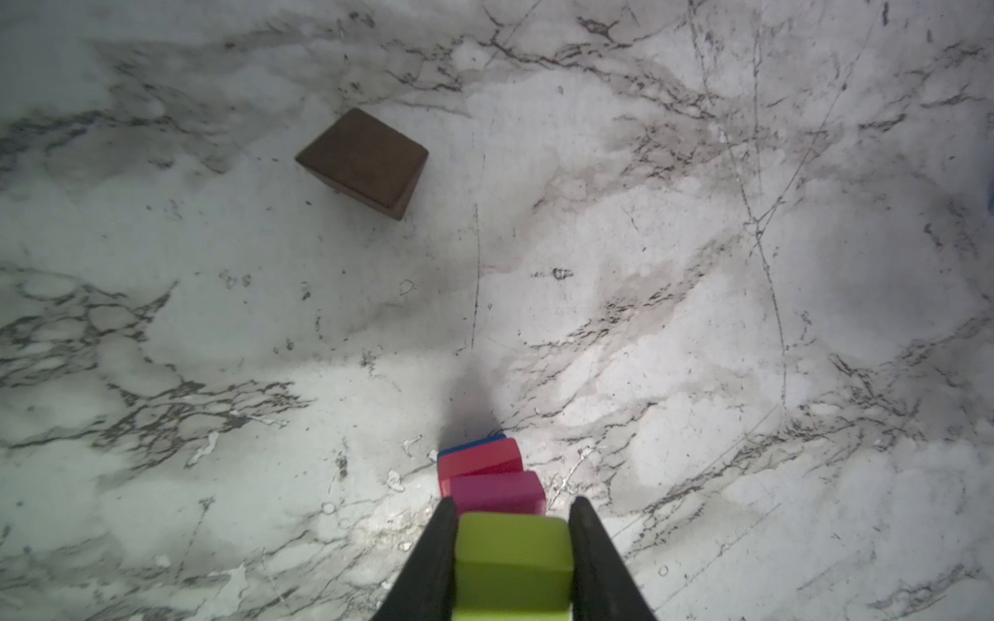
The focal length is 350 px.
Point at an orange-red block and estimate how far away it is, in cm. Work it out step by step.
Location: (495, 458)
Edge pixels: (438, 478), (519, 451)
Apparent span = √((519 - 438)² + (478 - 451)²) = 85 px
Real span ≈ 3.0 cm
Distance from the camera = focal length × real span / apparent span = 350 × 3.0 / 85 = 12.4 cm
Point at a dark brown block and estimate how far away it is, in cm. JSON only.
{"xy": [364, 158], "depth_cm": 11.2}
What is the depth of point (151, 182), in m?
0.115
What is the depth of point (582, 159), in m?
0.145
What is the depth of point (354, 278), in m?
0.132
